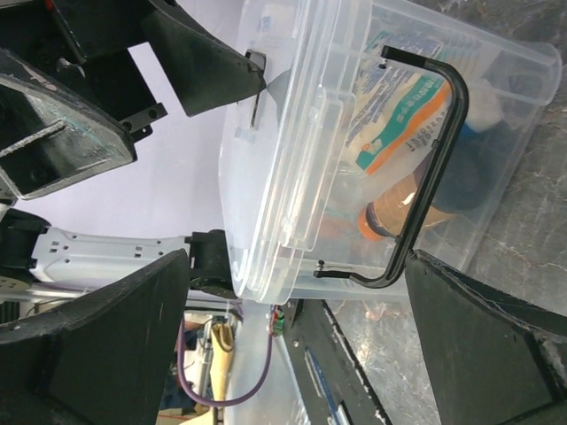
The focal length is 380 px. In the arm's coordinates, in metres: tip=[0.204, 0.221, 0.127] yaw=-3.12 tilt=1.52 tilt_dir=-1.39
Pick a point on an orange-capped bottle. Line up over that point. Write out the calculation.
Orange-capped bottle: at (387, 209)
Going straight down, the gripper lands at: (532, 288)
Error right in the picture: about -0.028 m
Error up in the picture: about 0.049 m
Picture right, in the arm's axes = (cos(yaw), sin(yaw)) = (cos(-3.12), sin(-3.12)) = (-1.000, -0.022)
Picture up, in the arm's axes = (-sin(yaw), cos(yaw)) = (0.022, -1.000)
Move = error right * picture right + error up * picture up = -0.028 * (-1.000, -0.022) + 0.049 * (0.022, -1.000) = (0.029, -0.048) m
Target = tip + move = (0.204, 0.221) + (0.029, -0.048) = (0.233, 0.173) m
Distance to move = sqrt(0.029^2 + (-0.048)^2) = 0.056 m
Lined up before the move (within 0.02 m)? 0.056 >= 0.02, so no
